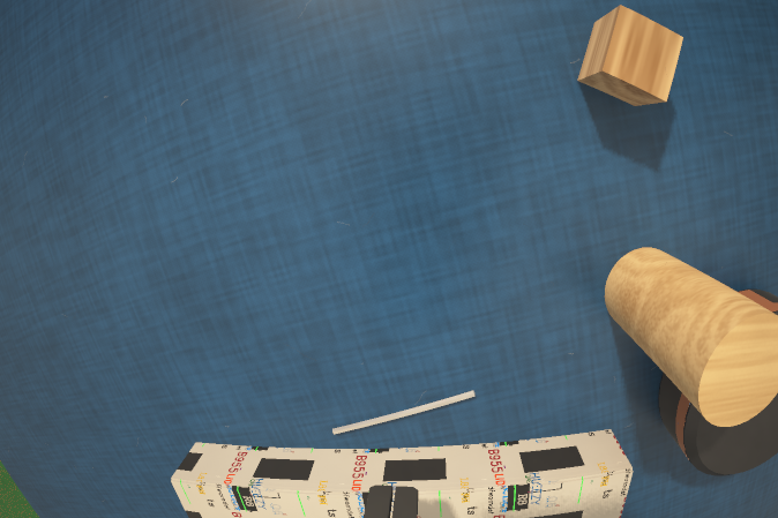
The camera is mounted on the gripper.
Counting only the direction the gripper points, the driver bit is ahead of the jaw tips by 58 mm.
Comparing distances from the fingertips to the can at (771, 422) and to the cylinder at (701, 335), the shorter one belongs to the cylinder.
To aim directly at the cube, the end effector must shift, in its own camera frame, up.
Distance from the claw tips to the point at (337, 498) is estimated at 55 mm.
The gap between the jaw tips and the point at (664, 92) is about 153 mm.
